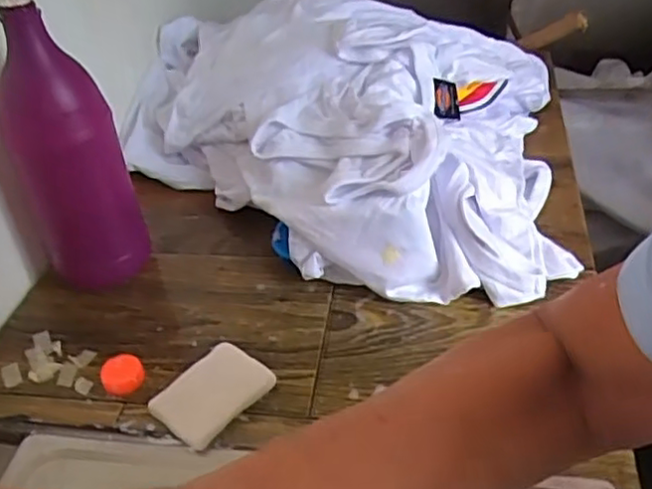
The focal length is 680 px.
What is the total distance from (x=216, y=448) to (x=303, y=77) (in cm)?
36.0

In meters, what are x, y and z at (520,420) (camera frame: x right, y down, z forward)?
(0.089, 0.081, 0.310)

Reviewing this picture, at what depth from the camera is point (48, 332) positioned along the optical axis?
0.567 m

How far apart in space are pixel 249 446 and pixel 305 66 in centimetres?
36.2

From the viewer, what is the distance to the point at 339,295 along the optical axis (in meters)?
0.578

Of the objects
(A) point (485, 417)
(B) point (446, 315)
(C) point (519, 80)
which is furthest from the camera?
(C) point (519, 80)

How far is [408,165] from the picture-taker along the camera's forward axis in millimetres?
547

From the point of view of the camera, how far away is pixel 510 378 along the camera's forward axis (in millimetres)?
308

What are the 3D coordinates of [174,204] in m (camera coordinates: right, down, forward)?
(-0.159, -0.042, 0.711)

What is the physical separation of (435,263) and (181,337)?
0.718ft

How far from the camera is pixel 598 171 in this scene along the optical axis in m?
1.150

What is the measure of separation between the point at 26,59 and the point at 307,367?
0.306 metres

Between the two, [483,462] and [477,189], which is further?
[477,189]

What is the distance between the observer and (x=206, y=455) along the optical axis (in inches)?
18.28

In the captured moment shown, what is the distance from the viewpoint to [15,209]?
562mm

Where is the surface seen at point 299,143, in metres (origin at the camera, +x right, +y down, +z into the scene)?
(-0.024, -0.092, 0.619)

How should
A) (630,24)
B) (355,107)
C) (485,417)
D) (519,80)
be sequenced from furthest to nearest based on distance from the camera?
(630,24) → (519,80) → (355,107) → (485,417)

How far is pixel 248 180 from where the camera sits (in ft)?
2.124

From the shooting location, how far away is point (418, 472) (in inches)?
11.45

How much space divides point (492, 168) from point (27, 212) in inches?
15.63

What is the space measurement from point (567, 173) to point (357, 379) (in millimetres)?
346

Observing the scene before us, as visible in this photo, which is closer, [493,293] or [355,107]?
[493,293]

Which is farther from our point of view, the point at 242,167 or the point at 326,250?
the point at 242,167
